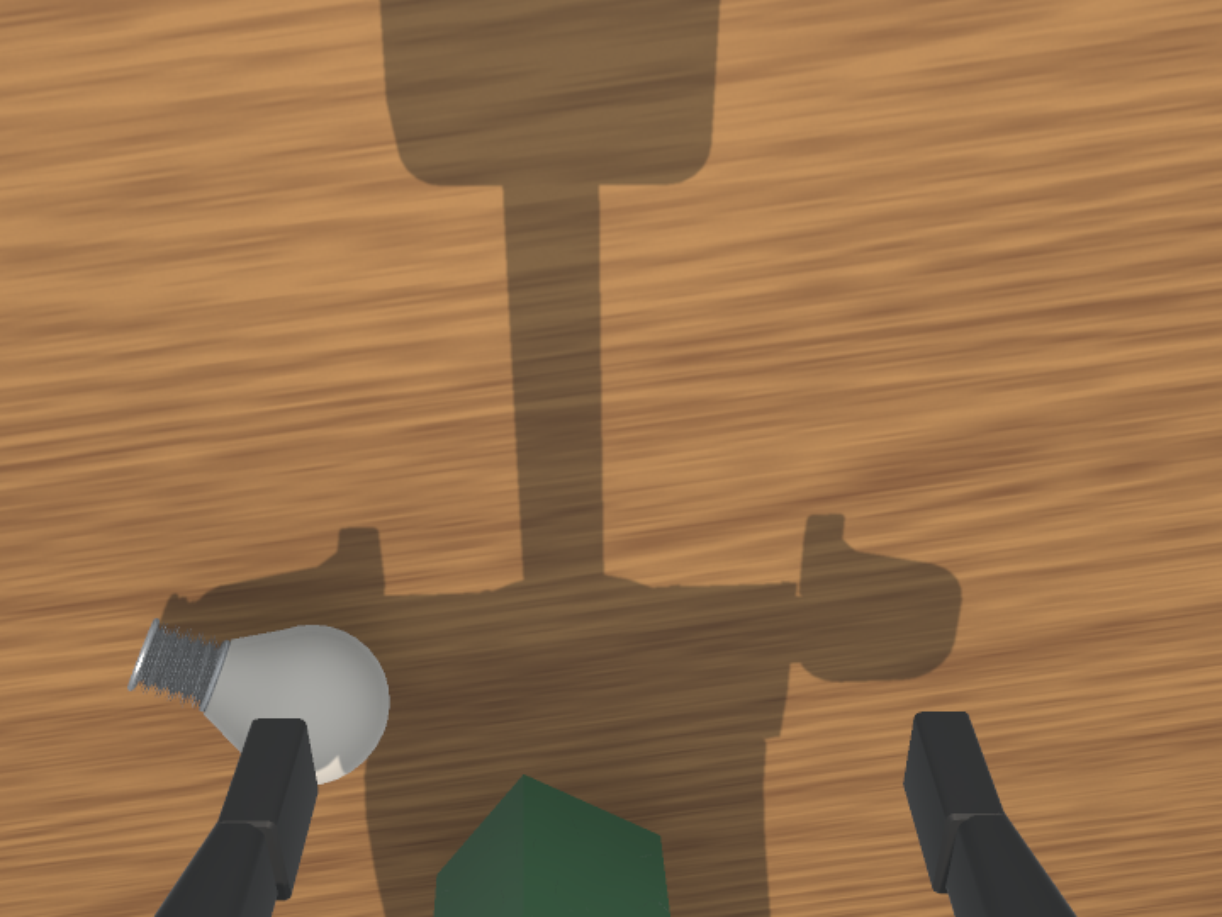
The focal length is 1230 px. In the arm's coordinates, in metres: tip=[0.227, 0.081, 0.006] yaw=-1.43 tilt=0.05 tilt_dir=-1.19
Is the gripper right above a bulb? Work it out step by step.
Bulb: at (277, 686)
Going straight down, the gripper lands at: (586, 466)
Gap right in the picture ≈ -0.056 m
Gap up in the picture ≈ -0.028 m
Picture right, in the arm's axes = (cos(yaw), sin(yaw)) = (cos(-1.43), sin(-1.43)) = (0.140, -0.990)
Picture up, in the arm's axes = (-sin(yaw), cos(yaw)) = (0.990, 0.140)
Move = gap right × picture right + gap up × picture up = -0.056 × (0.140, -0.990) + (-0.028) × (0.990, 0.140) = (-0.036, 0.052) m
New position = tip + move = (0.227, 0.081) + (-0.036, 0.052) = (0.191, 0.133) m
Length of the move = √((-0.036)² + 0.052²) = 0.063 m
Lined up (within 0.02 m)? 0.063 ≥ 0.02, so no
